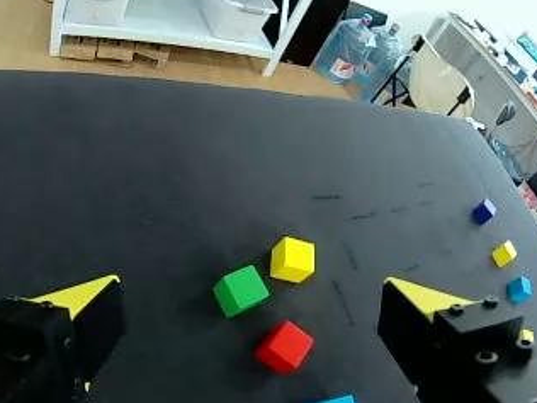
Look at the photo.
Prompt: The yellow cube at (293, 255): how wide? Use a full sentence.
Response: A gripper closing on the yellow cube at (293, 255) needs an opening of about 39 millimetres.

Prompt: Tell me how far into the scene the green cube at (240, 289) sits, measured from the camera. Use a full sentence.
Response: The estimated depth of the green cube at (240, 289) from the camera is 265 millimetres.

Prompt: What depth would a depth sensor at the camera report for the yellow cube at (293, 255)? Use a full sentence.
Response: The distance between the lens and the yellow cube at (293, 255) is 307 millimetres.

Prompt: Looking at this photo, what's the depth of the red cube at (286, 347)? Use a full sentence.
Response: The distance from the camera to the red cube at (286, 347) is 246 millimetres.

